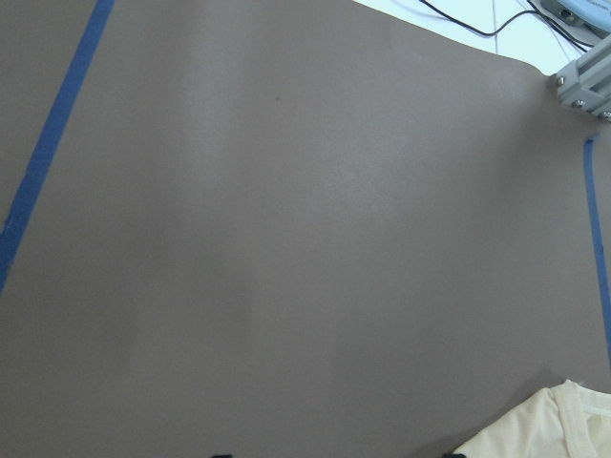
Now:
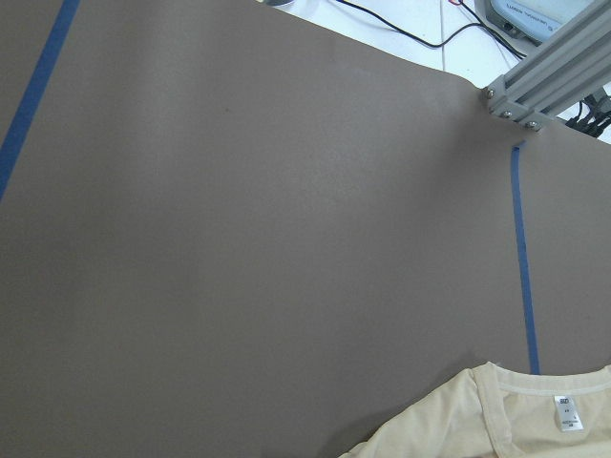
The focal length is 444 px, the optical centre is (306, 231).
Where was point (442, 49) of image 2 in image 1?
[495, 37]
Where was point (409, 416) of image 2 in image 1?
[483, 441]
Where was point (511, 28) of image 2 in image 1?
[568, 14]
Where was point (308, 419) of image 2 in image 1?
[372, 443]
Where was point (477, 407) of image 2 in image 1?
[559, 432]
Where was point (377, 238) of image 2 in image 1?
[442, 239]
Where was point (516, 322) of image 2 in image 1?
[596, 334]
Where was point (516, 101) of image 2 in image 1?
[591, 89]
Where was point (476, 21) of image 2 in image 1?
[531, 8]
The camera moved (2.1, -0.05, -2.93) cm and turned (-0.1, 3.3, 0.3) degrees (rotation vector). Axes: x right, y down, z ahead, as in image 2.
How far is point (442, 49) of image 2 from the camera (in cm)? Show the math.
Match in image 1: (495, 37)
Lens distortion: small
Corrected for the turn = (495, 37) rotated by (0.1, -3.3, -0.3) degrees = (465, 40)
Disparity in x = 465 - 442 = 23 px
Pixels from centre = 465 - 306 = 159 px
Depth = (focal length * move right - pixels from centre * move ahead) / disparity = (444 * 2.1 - 159 * (-2.93)) / 23 = (932.4 - (-465.87)) / 23 = 1398.27 / 23 = 60.8 cm
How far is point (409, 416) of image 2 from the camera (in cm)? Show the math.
Match in image 1: (483, 441)
Lens distortion: small
Corrected for the turn = (483, 441) rotated by (0.1, -3.3, -0.3) degrees = (455, 435)
Disparity in x = 455 - 409 = 46 px
Pixels from centre = 455 - 306 = 149 px
Depth = (focal length * move right - pixels from centre * move ahead) / disparity = (444 * 2.1 - 149 * (-2.93)) / 46 = (932.4 - (-436.57)) / 46 = 1368.97 / 46 = 29.8 cm
